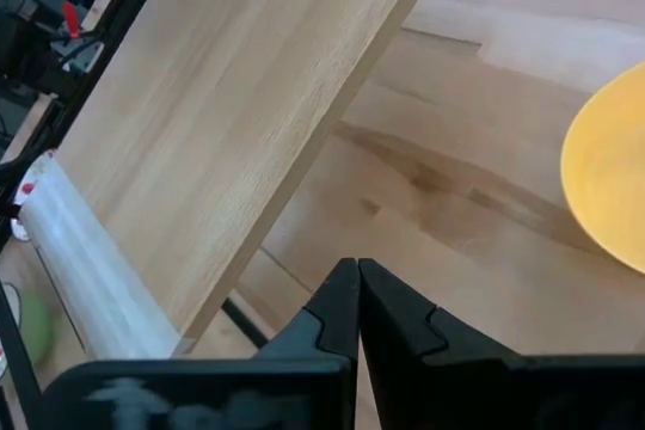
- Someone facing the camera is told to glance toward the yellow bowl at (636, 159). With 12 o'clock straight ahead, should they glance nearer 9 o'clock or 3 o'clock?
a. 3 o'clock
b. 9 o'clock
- b
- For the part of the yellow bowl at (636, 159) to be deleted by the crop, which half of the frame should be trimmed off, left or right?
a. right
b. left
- a
